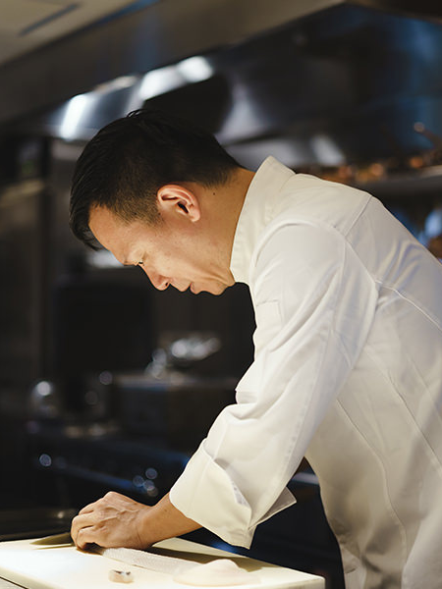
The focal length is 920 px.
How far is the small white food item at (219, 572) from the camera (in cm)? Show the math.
Edges: (174, 578), (252, 575)
Physical span ≈ 10.3 cm
Span in pixels = sqrt((252 - 174)^2 + (578 - 575)^2) = 78 px
Depth = focal length * physical span / span in pixels = 920 * 10.3 / 78 = 121.5 cm
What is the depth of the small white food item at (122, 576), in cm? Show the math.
Edges: (108, 575), (133, 577)
Physical span ≈ 3.3 cm
Span in pixels = sqrt((133 - 108)^2 + (577 - 575)^2) = 25 px
Depth = focal length * physical span / span in pixels = 920 * 3.3 / 25 = 121.4 cm
